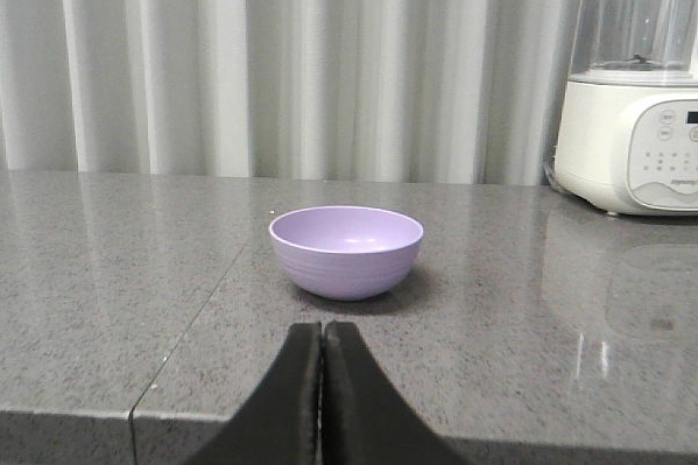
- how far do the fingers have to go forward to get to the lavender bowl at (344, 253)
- approximately 29 cm
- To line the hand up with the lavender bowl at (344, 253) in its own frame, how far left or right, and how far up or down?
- 2 cm to the right, 11 cm down
